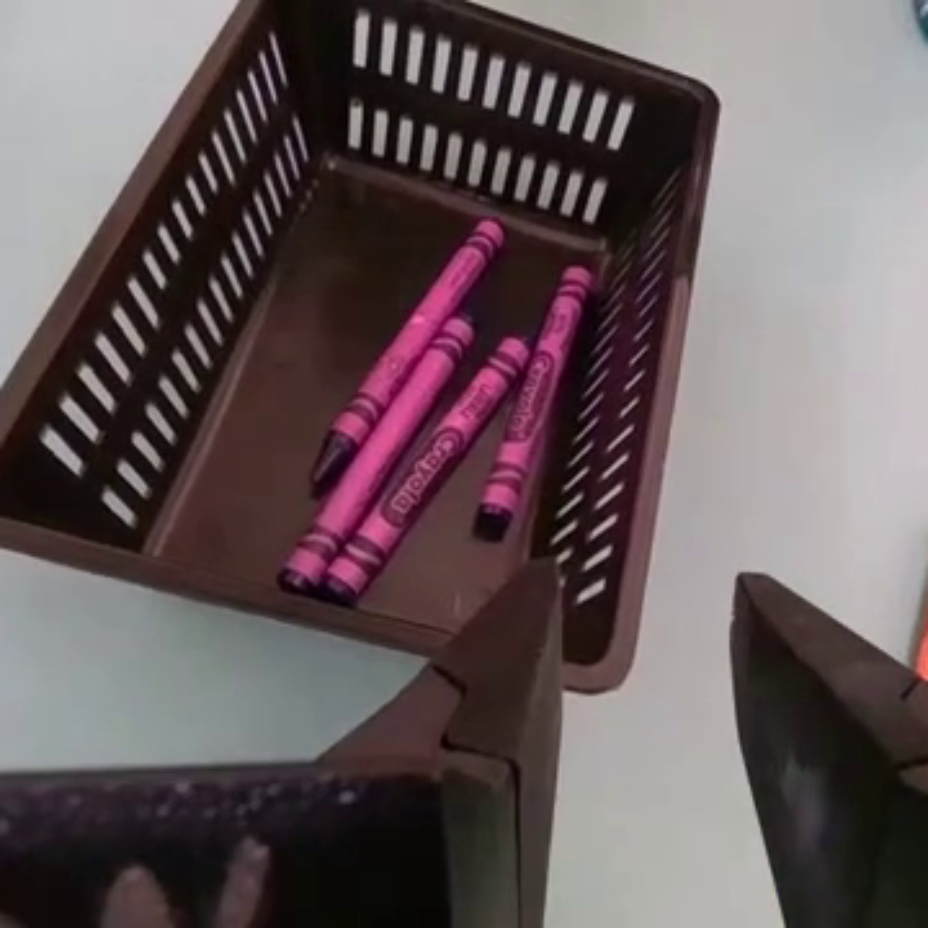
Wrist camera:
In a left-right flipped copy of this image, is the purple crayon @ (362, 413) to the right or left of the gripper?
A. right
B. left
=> A.
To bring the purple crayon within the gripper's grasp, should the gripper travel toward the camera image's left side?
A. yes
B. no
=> A.
